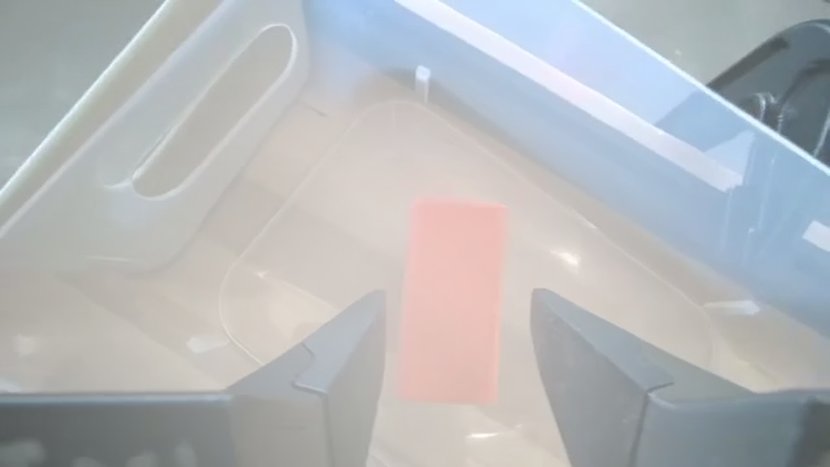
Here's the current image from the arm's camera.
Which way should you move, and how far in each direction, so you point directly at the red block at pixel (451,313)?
left: 0.3 centimetres and down: 0.1 centimetres

